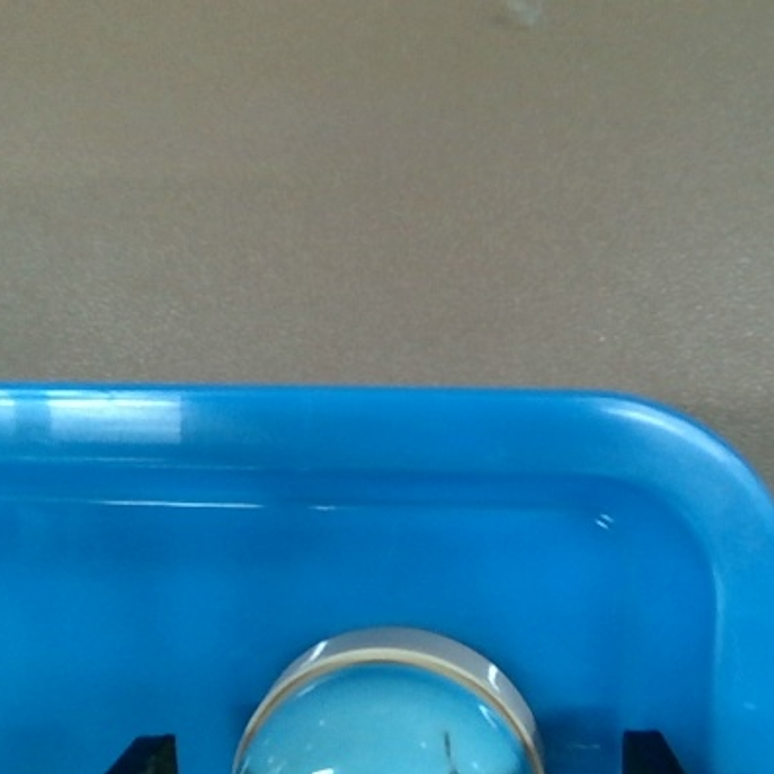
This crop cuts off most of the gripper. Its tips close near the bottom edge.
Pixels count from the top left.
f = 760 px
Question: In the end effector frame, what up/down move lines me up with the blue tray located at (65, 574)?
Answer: Moving 1.5 inches up aligns it.

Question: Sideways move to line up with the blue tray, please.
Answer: That's 2.8 inches left.

